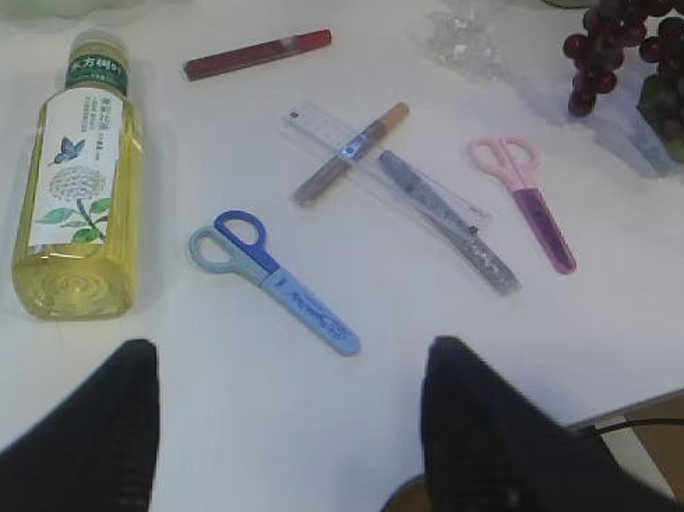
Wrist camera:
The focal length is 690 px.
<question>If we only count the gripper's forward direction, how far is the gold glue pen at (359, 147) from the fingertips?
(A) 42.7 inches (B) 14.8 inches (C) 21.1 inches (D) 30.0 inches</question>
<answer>B</answer>
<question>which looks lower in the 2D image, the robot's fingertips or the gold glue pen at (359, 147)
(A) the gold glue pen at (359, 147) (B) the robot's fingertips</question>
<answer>B</answer>
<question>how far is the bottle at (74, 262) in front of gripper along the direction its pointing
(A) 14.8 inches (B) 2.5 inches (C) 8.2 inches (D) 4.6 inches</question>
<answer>C</answer>
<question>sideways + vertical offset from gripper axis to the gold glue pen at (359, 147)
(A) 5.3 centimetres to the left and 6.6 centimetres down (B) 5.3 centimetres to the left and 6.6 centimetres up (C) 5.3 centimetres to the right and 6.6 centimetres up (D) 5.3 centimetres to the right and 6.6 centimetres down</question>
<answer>D</answer>
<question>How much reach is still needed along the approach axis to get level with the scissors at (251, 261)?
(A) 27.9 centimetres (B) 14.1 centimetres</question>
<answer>A</answer>
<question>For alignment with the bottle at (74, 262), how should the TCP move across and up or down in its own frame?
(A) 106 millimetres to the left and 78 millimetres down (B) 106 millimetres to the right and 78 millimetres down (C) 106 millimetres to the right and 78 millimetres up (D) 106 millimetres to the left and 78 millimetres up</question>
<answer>A</answer>
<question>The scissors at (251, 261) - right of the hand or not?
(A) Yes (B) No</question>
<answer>B</answer>
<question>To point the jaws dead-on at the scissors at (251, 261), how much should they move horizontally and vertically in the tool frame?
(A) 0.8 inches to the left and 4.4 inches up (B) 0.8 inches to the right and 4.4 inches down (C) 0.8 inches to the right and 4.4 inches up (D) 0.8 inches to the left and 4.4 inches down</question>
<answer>D</answer>
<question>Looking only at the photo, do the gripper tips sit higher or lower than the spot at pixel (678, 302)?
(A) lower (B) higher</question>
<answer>A</answer>
